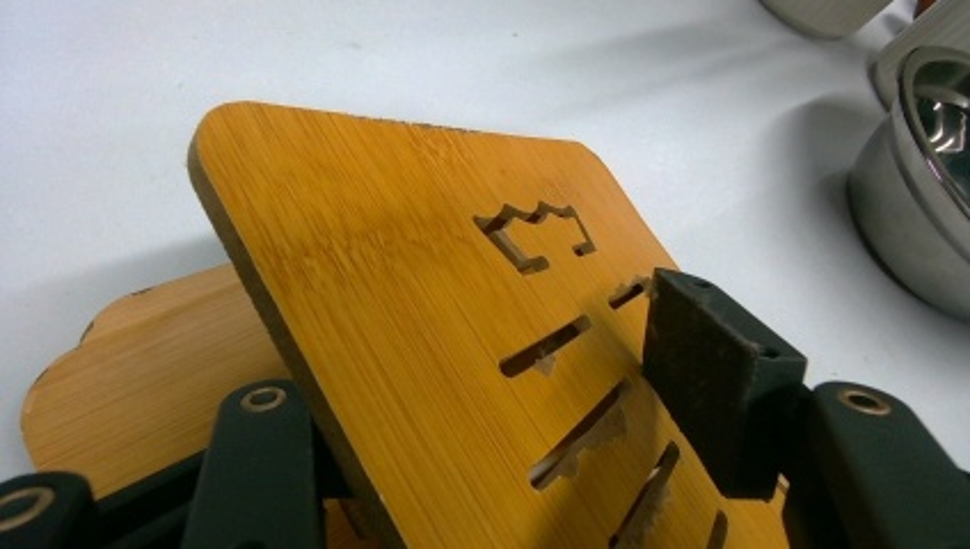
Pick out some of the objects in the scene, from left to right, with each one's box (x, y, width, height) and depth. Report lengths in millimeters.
- wooden cutting board: [21, 265, 356, 284], 101 mm
- wooden cutting board: [190, 103, 592, 446], 87 mm
- stainless steel pot: [849, 48, 121, 270], 182 mm

